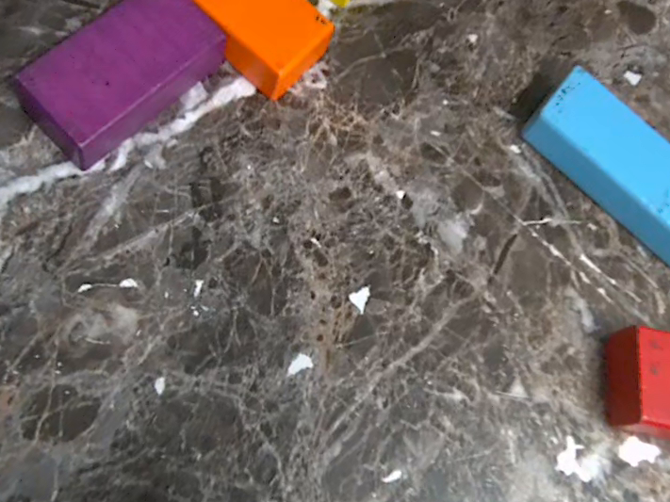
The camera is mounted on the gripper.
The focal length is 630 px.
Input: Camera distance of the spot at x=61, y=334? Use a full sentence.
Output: The spot at x=61, y=334 appears at a camera distance of 17.0 centimetres.
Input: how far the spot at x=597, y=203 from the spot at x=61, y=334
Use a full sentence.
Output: Between the spot at x=597, y=203 and the spot at x=61, y=334, the distance is 18.5 centimetres.
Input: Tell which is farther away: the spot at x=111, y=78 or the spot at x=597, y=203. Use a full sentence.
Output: Checking the spot at x=111, y=78 against the spot at x=597, y=203, the farther from the camera turns out to be the spot at x=597, y=203.
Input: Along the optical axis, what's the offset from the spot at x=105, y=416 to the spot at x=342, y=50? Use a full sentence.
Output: The depth gap between the spot at x=105, y=416 and the farther spot at x=342, y=50 is 6.6 centimetres.
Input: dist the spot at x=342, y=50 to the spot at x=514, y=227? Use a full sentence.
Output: The distance of the spot at x=342, y=50 from the spot at x=514, y=227 is about 8.4 centimetres.
